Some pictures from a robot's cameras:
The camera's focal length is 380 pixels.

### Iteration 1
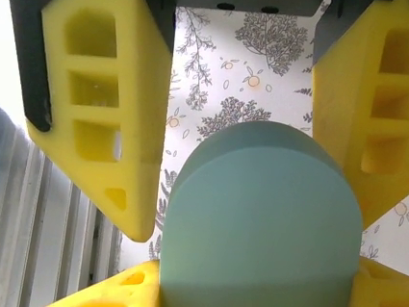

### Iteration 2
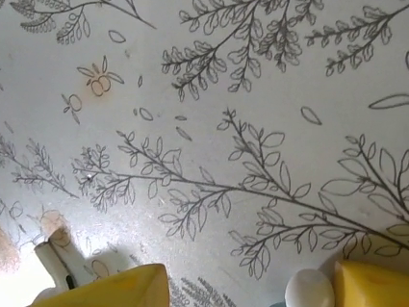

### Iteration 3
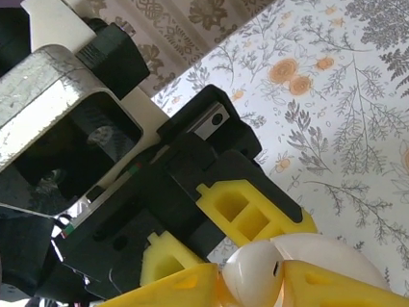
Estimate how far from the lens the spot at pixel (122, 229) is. The camera is separated from the spot at pixel (122, 229) by 0.148 meters.
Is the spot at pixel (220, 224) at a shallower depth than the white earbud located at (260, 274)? Nope.
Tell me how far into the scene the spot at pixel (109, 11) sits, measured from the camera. Seen from the camera, the spot at pixel (109, 11) lies at a depth of 0.589 meters.
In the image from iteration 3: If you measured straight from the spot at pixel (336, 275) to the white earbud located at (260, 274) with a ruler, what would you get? A straight line from the spot at pixel (336, 275) to the white earbud located at (260, 274) would be 0.016 meters long.
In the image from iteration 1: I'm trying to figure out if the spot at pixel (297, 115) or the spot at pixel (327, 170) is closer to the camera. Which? Of the spot at pixel (327, 170) and the spot at pixel (297, 115), the one nearer the lens is the spot at pixel (327, 170).
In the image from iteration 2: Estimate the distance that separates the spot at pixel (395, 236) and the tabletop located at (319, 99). The distance separating the spot at pixel (395, 236) and the tabletop located at (319, 99) is roughly 0.035 meters.
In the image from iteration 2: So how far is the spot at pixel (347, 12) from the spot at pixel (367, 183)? The 3D distance between the spot at pixel (347, 12) and the spot at pixel (367, 183) comes to 0.037 meters.
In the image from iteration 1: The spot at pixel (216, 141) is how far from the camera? The spot at pixel (216, 141) sits 0.077 meters from the camera.
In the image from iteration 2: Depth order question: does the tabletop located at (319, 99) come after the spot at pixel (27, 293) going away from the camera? Nope.
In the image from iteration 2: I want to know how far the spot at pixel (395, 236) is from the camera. The estimated depth of the spot at pixel (395, 236) from the camera is 0.080 meters.
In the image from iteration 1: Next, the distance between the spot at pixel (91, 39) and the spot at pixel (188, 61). Measured point to point, the spot at pixel (91, 39) and the spot at pixel (188, 61) are 0.242 meters apart.
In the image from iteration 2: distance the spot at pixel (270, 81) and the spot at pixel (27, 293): The 3D distance between the spot at pixel (270, 81) and the spot at pixel (27, 293) comes to 0.165 meters.
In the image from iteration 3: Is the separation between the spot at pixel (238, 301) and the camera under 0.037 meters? Nope.
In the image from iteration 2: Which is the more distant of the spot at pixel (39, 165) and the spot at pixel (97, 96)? Comparing the spot at pixel (97, 96) and the spot at pixel (39, 165), the more distant object is the spot at pixel (39, 165).
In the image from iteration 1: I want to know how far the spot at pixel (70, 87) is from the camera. From where the picture was taken, the spot at pixel (70, 87) is about 0.083 meters away.
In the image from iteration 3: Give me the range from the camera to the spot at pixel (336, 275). By my estimate, the spot at pixel (336, 275) is 0.079 meters from the camera.
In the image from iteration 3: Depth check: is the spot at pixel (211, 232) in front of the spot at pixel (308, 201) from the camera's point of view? Yep.
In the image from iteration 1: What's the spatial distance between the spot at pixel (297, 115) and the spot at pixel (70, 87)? As the crow flies, the spot at pixel (297, 115) to the spot at pixel (70, 87) is 0.221 meters.
